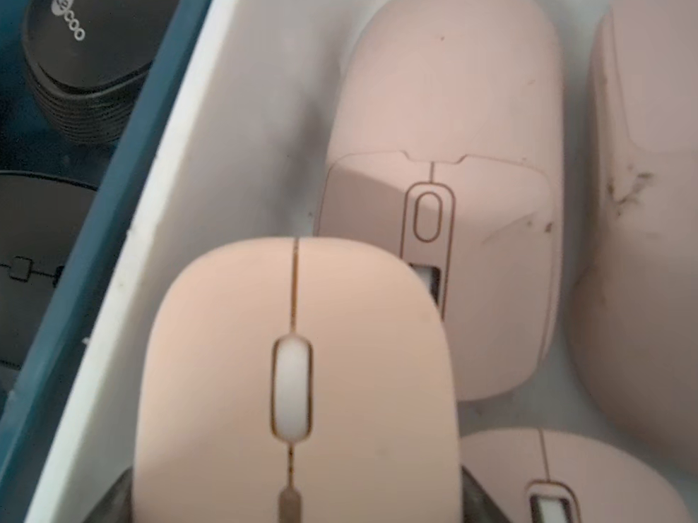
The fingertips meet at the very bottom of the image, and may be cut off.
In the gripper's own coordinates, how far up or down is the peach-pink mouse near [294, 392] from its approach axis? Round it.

Up by 3 centimetres.

